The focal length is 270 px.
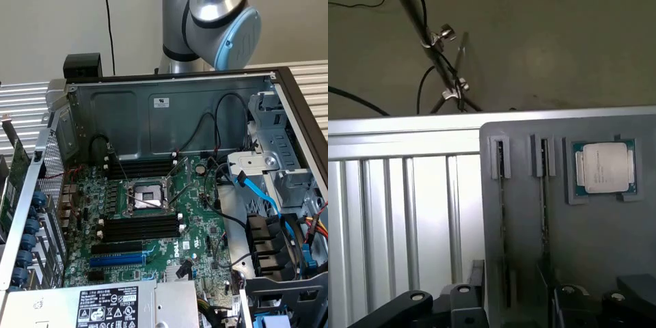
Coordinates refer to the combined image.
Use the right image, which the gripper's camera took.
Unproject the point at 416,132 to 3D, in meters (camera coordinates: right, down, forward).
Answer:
(-0.069, -0.028, 0.245)

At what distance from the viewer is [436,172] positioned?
24.6 cm

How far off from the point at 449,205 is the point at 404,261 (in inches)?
2.58

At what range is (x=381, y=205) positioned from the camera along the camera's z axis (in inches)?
9.58

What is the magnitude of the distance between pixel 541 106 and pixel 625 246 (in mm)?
929

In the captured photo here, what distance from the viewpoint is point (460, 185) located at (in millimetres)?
245

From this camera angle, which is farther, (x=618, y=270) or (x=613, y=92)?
(x=613, y=92)

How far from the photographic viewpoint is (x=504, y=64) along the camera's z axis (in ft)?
3.64

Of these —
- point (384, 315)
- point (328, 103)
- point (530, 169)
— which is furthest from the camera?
point (328, 103)

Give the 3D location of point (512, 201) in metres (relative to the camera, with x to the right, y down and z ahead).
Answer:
(0.018, 0.033, 0.237)

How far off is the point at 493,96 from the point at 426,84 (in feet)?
0.90

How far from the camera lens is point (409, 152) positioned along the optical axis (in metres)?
0.24

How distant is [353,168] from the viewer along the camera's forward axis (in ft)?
0.80

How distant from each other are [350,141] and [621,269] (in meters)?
0.27

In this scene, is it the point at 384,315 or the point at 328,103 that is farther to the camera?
the point at 328,103

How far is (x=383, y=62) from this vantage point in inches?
43.10

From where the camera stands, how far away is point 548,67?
1.12m
